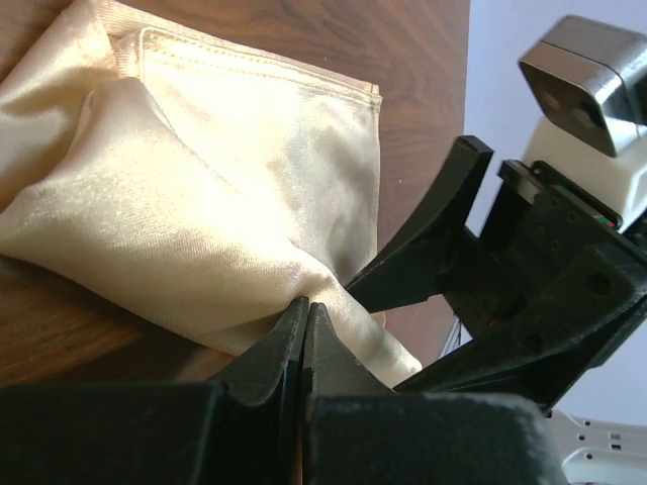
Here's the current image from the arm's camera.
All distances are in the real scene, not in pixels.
[INFO] straight-line distance the spot at <30, 176> to the spot at <278, 142>: 0.098m
[INFO] the spot at <266, 161> depth value: 0.162m
[INFO] the spot at <157, 221> z-depth: 0.101m
[INFO] the spot at <278, 142> camera distance: 0.169m
[INFO] viewer distance to the spot at <434, 139>: 0.452m
[INFO] the spot at <42, 312> observed depth: 0.092m
[INFO] the spot at <30, 176> vs the spot at <386, 459> farther: the spot at <30, 176>
[INFO] measured distance the spot at <157, 221> to the spot at <266, 161>: 0.070m
